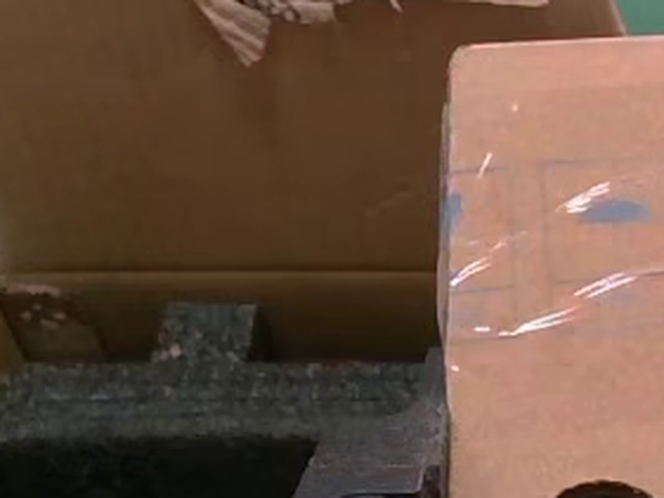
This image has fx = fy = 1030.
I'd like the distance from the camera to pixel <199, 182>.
0.443m.
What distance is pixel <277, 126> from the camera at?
0.423m.
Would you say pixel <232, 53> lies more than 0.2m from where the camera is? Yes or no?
Yes.
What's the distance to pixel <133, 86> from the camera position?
0.415m.
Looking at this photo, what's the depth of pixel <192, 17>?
0.396m.
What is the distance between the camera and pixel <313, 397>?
0.420m.
